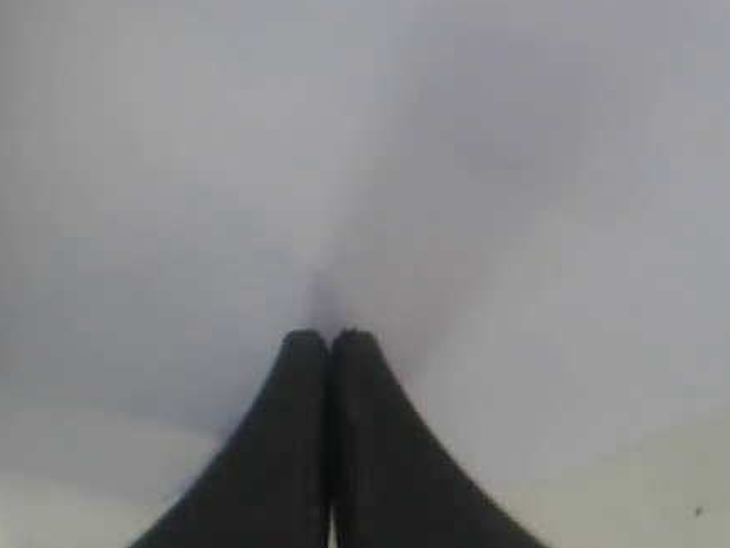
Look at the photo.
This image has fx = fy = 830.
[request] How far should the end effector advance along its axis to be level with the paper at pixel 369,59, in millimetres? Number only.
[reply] 20
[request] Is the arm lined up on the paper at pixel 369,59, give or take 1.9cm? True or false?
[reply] false
